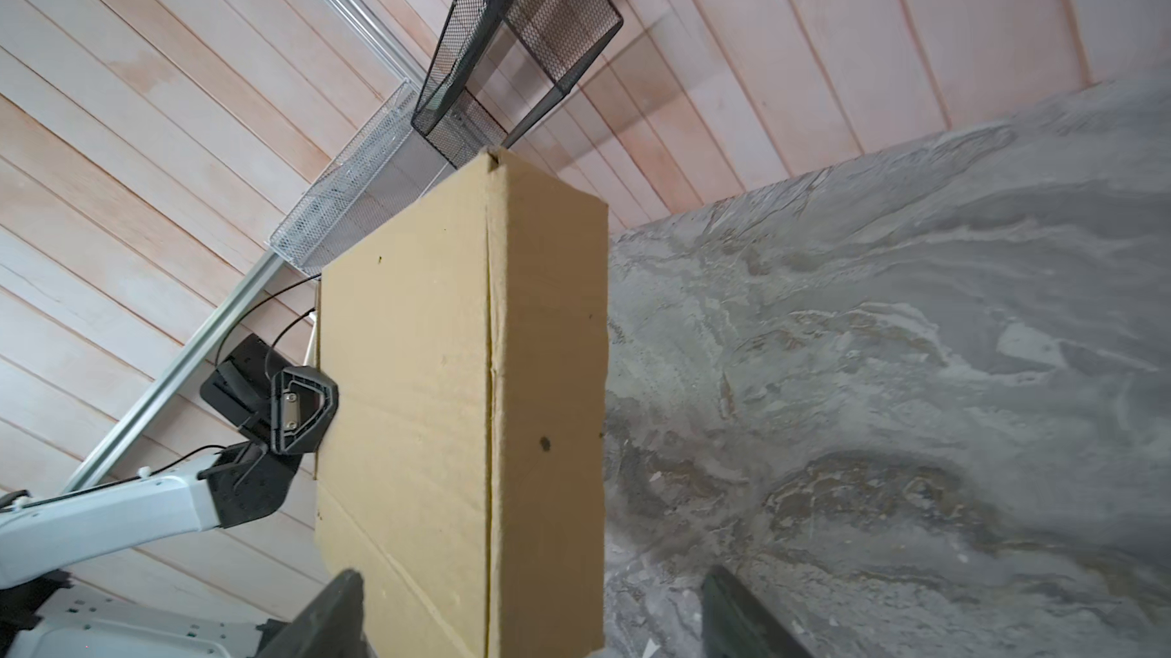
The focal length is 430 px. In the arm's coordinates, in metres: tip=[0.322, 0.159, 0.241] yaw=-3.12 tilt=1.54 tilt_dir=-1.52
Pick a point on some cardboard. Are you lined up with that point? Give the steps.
Cardboard: at (463, 305)
Going straight down, the gripper lands: below the image
Gap right in the image ≈ 0.003 m
Gap up in the image ≈ 0.082 m
Image right, in the arm's axes = (cos(yaw), sin(yaw)) = (cos(-3.12), sin(-3.12)) = (-1.000, -0.022)
Image up, in the arm's axes = (-sin(yaw), cos(yaw)) = (0.022, -1.000)
Move = gap right · image right + gap up · image up = 0.003 · (-1.000, -0.022) + 0.082 · (0.022, -1.000) = (-0.001, -0.082) m
New position = tip + move = (0.322, 0.159) + (-0.001, -0.082) = (0.321, 0.077) m
Distance to move = √((-0.001)² + (-0.082)²) = 0.082 m
Lined up (within 0.02 m)? 0.082 ≥ 0.02, so no
